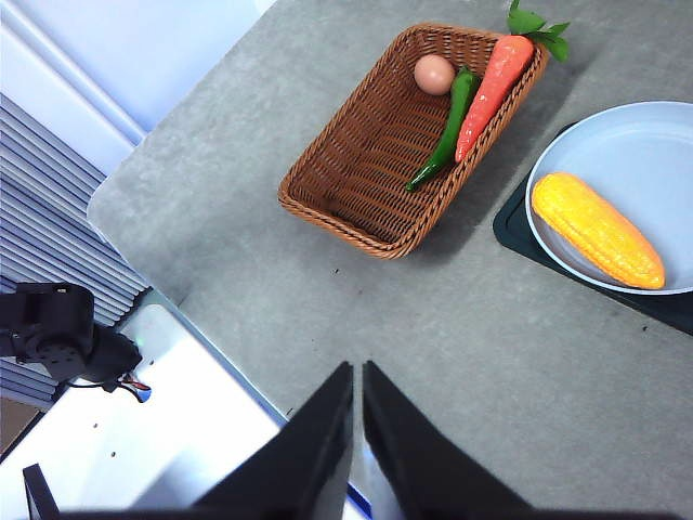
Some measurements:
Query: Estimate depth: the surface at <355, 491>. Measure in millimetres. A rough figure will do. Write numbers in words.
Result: Four hundred thirty millimetres.
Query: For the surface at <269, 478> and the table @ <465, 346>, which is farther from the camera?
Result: The table @ <465, 346>.
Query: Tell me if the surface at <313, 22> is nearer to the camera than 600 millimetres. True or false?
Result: False.
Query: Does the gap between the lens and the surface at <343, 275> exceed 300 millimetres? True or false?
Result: True.
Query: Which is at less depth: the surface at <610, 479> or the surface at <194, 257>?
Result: The surface at <610, 479>.
